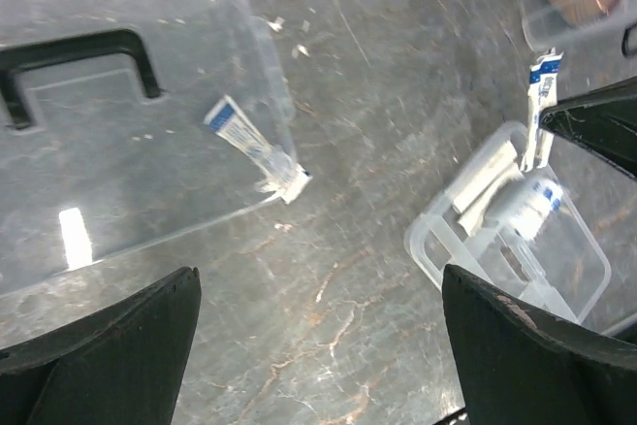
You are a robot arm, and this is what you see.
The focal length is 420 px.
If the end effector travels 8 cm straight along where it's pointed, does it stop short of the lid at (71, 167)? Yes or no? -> yes
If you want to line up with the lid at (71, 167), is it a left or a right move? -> left
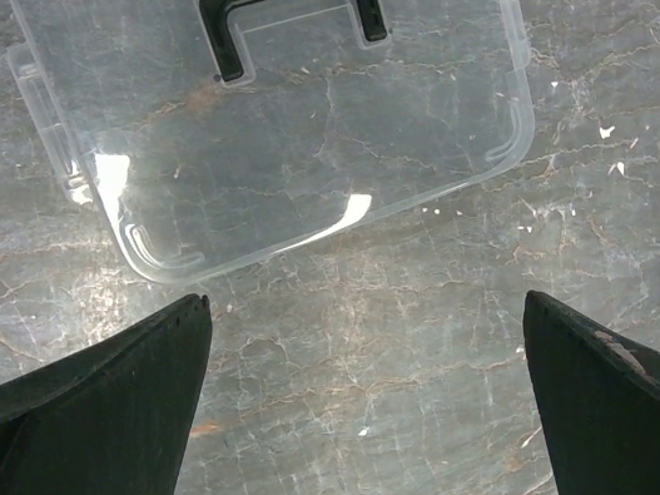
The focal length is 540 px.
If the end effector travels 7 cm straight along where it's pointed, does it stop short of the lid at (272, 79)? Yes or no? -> yes
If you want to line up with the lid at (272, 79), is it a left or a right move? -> left
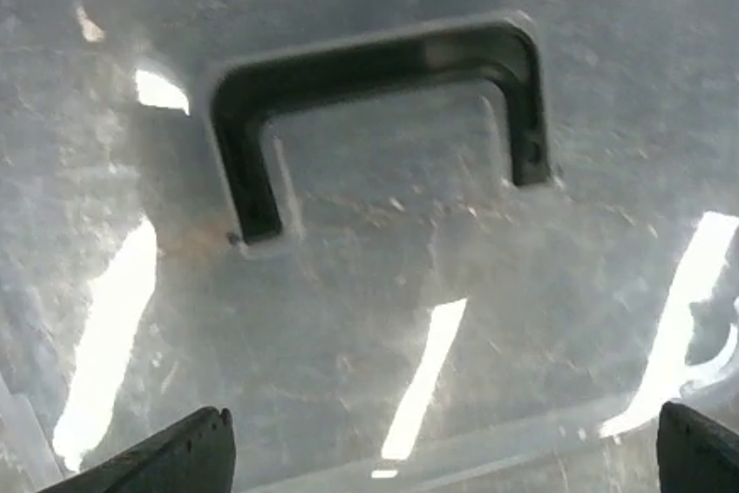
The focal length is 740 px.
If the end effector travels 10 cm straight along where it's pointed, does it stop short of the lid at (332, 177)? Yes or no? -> no
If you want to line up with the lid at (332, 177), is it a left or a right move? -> left
